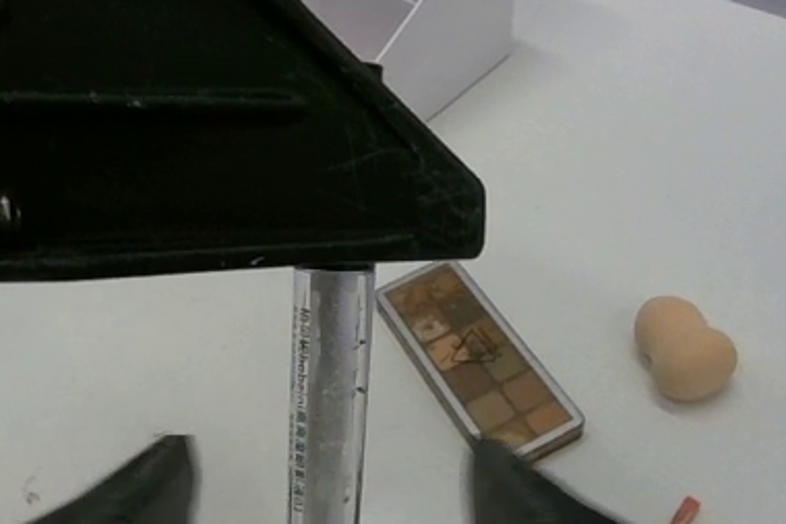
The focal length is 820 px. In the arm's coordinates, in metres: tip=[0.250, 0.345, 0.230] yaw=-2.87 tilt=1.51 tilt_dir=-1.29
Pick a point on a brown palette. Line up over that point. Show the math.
Brown palette: at (497, 394)
Where the gripper would land: (328, 454)
Error right in the image ~ 0.047 m
Error up in the image ~ 0.153 m
Image right, in the arm's axes = (cos(yaw), sin(yaw)) = (cos(-2.87), sin(-2.87)) = (-0.963, -0.268)
Image up, in the arm's axes = (-sin(yaw), cos(yaw)) = (0.268, -0.963)
Move = error right * image right + error up * image up = 0.047 * (-0.963, -0.268) + 0.153 * (0.268, -0.963) = (-0.004, -0.160) m
Target = tip + move = (0.250, 0.345) + (-0.004, -0.160) = (0.246, 0.185) m
Length of the move = sqrt((-0.004)**2 + (-0.160)**2) = 0.160 m
Lined up before the move (within 0.02 m)? 0.160 >= 0.02, so no
